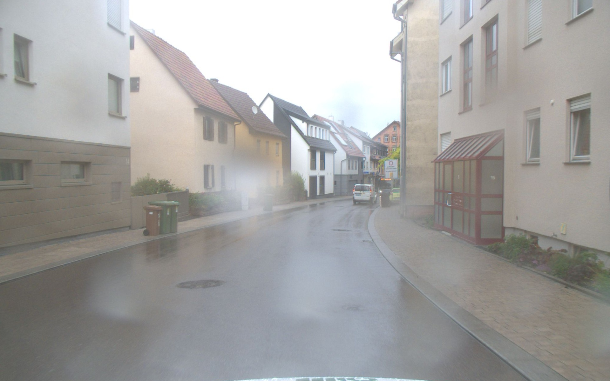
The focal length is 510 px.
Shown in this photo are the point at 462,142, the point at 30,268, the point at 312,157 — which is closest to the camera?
the point at 30,268

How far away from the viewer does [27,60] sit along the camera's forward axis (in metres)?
12.9

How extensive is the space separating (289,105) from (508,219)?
51.8 m

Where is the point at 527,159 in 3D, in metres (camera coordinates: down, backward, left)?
(-0.66, -12.68, -5.39)

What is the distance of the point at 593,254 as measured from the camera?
8.54m

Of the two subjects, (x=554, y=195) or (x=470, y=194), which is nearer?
(x=554, y=195)

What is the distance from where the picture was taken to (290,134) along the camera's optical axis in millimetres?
56787

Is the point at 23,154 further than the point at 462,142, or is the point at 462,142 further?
the point at 462,142

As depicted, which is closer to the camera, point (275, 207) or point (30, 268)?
point (30, 268)

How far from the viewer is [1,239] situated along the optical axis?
11.7 m

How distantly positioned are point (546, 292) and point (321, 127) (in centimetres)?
5665

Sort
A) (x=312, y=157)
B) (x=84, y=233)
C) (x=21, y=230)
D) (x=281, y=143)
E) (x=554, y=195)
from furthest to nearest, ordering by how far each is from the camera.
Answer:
1. (x=312, y=157)
2. (x=281, y=143)
3. (x=84, y=233)
4. (x=21, y=230)
5. (x=554, y=195)

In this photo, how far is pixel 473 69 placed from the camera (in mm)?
15795

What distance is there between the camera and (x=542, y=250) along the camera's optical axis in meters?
9.67

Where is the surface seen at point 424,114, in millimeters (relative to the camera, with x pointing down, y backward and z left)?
(-3515, -26029, -5815)

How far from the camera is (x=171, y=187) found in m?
26.8

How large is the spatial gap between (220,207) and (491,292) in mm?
23433

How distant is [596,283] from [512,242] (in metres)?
5.63

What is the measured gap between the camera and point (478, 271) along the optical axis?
9252 millimetres

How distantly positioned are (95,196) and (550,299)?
13.6 meters

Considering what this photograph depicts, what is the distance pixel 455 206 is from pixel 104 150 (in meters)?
11.3

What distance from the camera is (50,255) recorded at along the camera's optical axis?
38.9ft

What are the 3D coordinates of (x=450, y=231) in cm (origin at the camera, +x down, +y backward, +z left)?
(131, -1598, -439)
